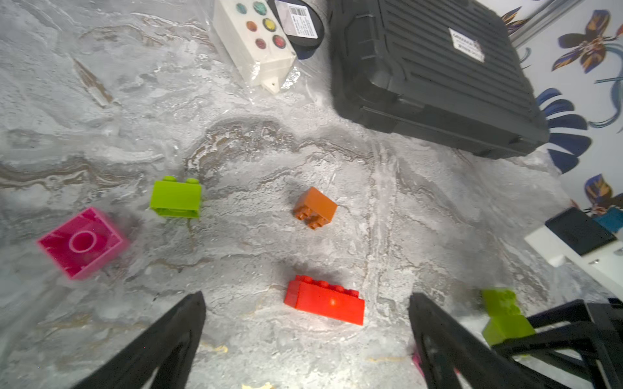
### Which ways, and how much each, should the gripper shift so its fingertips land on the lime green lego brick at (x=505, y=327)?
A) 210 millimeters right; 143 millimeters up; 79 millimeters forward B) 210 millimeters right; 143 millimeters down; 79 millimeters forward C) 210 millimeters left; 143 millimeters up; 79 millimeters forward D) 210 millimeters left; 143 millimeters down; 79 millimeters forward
B) 210 millimeters right; 143 millimeters down; 79 millimeters forward

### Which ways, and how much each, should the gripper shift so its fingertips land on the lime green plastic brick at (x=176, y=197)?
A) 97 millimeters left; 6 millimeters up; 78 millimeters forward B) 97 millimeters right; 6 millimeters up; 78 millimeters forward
A) 97 millimeters left; 6 millimeters up; 78 millimeters forward

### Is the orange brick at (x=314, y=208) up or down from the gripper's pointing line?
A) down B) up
A) down

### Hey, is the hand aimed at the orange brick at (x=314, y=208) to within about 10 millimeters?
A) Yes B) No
B) No

